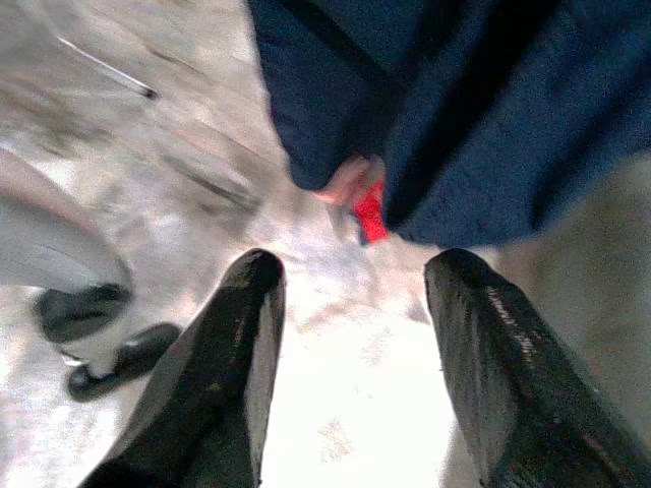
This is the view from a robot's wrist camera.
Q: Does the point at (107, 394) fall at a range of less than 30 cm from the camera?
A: no
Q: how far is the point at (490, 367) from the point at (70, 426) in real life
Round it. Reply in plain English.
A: The estimated distance from the point at (490, 367) to the point at (70, 426) is 74 cm.
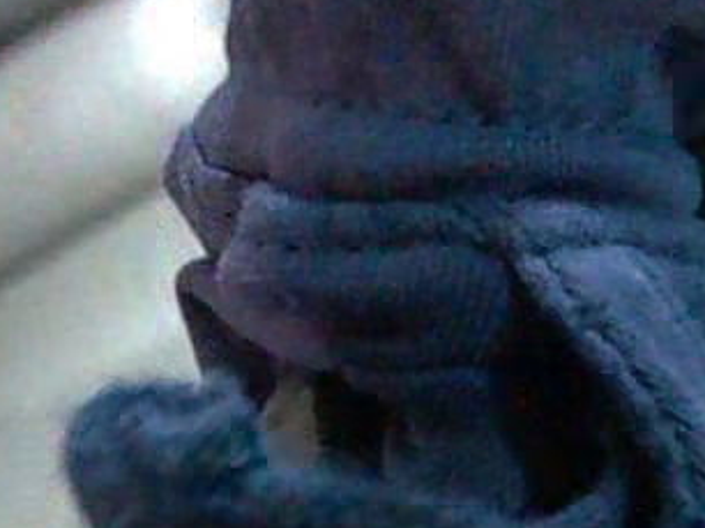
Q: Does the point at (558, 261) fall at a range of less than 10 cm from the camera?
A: yes
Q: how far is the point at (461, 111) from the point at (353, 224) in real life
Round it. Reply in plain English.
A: The estimated distance from the point at (461, 111) to the point at (353, 224) is 1 cm.
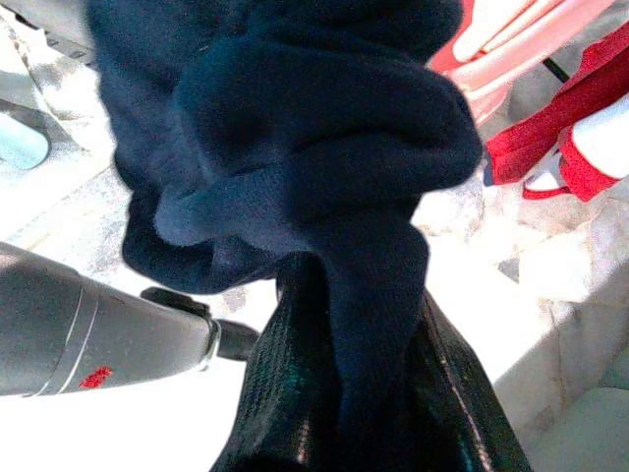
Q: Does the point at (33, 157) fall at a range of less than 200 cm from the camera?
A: yes
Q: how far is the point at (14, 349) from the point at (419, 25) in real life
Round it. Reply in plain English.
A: The estimated distance from the point at (14, 349) to the point at (419, 25) is 23 cm.
